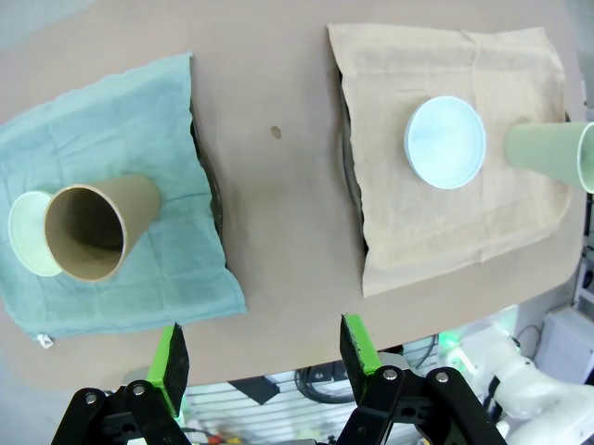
Q1. How much farther from the camera is point x=528, y=416 than point x=167, y=174?
A1. 5.9 centimetres.

Q2. How much farther from the camera is point x=422, y=235 than the blue bowl at x=444, y=141?
A2. 7.0 centimetres.

Q3. How much farther from the camera is point x=244, y=252 than point x=448, y=185?
A3. 6.1 centimetres.

Q4. How much farther from the camera is point x=259, y=387 than point x=149, y=135?
A4. 29.0 centimetres.

